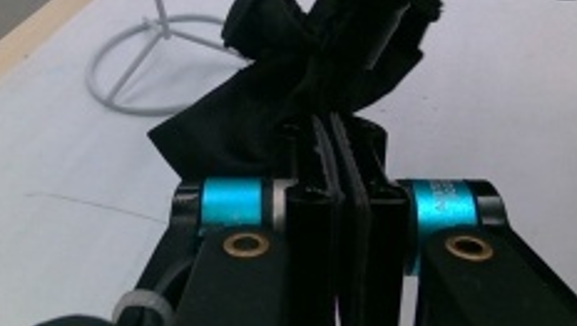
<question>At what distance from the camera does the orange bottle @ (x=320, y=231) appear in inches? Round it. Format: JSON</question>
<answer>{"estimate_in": null}</answer>
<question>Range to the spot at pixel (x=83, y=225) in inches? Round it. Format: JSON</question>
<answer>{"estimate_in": 13}</answer>
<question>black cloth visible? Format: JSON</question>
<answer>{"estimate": true}</answer>
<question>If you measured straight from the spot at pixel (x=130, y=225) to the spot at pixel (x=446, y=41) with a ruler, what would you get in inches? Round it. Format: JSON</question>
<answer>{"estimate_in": 11}</answer>
